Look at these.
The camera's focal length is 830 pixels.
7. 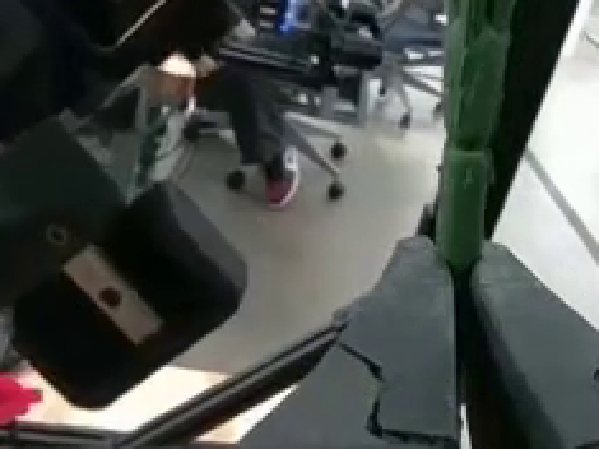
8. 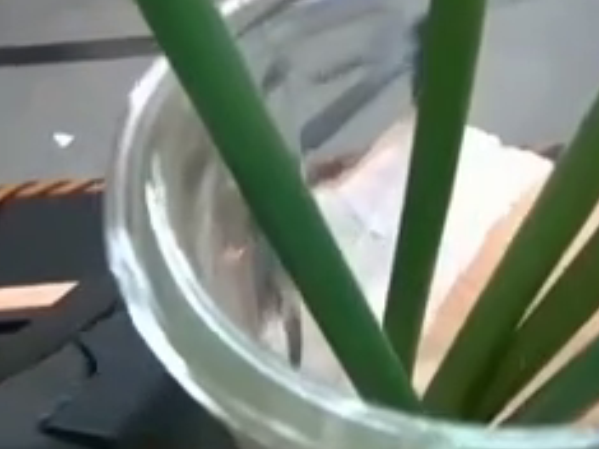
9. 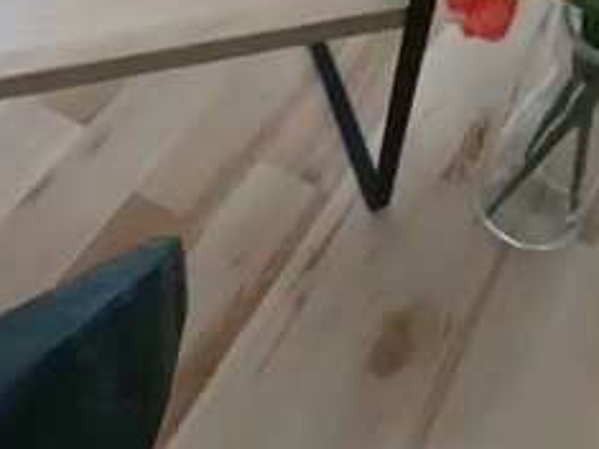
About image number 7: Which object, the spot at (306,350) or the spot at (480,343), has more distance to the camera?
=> The spot at (306,350).
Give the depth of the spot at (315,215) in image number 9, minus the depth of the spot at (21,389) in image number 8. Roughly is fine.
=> 35 centimeters.
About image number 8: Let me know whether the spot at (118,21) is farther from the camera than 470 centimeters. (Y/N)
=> N.
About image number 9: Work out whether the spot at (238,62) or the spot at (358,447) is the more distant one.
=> The spot at (238,62).
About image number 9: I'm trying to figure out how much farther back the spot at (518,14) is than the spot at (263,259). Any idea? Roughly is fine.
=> 8 centimeters.
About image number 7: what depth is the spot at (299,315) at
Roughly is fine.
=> 246 centimeters.
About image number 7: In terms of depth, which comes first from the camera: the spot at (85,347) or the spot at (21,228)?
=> The spot at (21,228).
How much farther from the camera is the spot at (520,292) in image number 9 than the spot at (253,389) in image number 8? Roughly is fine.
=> 35 centimeters.
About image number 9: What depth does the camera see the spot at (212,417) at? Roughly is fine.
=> 38 centimeters.
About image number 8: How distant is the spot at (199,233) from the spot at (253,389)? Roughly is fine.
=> 2 centimeters.
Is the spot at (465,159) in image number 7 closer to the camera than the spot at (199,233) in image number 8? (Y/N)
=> N.
